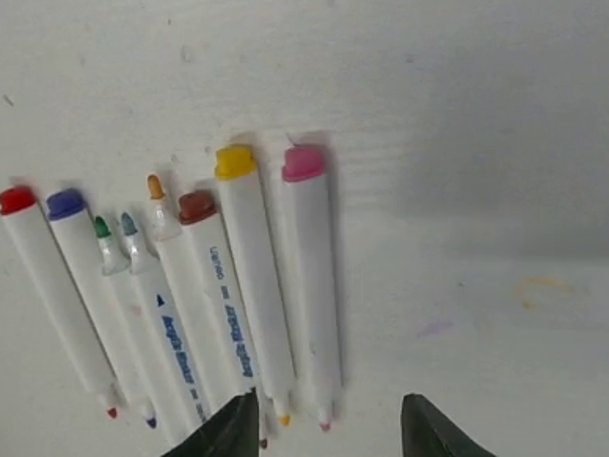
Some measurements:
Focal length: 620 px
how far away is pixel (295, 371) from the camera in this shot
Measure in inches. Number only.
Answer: 8.9
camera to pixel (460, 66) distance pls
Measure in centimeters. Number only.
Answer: 15.5
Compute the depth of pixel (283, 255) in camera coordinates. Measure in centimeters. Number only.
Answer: 20.4
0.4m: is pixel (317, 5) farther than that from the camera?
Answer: No
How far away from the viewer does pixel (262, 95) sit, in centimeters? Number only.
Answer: 18.0
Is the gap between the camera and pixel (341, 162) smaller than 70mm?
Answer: No
